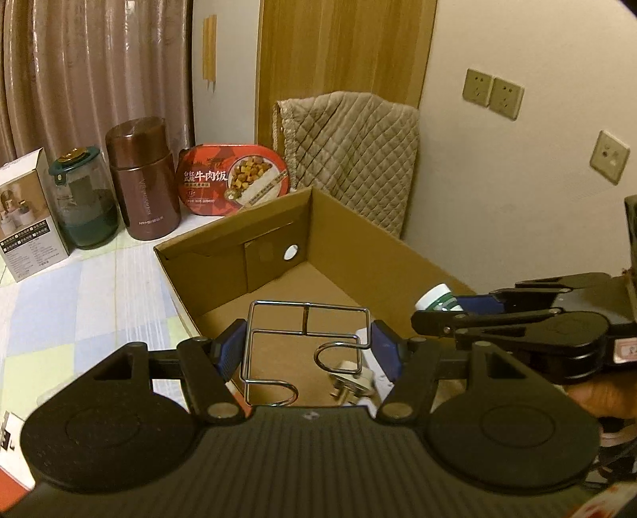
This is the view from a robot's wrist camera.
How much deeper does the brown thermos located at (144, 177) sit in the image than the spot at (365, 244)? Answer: That's about 6.1 centimetres.
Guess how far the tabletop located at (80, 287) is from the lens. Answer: Depth: 36.7 centimetres.
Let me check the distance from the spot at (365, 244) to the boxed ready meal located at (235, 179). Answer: Best guess: 28.0 centimetres.
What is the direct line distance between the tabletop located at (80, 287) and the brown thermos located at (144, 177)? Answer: My estimate is 20.7 centimetres.
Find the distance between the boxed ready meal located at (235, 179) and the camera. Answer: I'd estimate 50.5 centimetres.
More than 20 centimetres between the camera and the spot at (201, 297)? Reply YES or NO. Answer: YES
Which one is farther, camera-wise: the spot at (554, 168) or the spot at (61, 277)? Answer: The spot at (554, 168), it's more distant.
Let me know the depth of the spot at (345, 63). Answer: It's about 57.9 centimetres away.
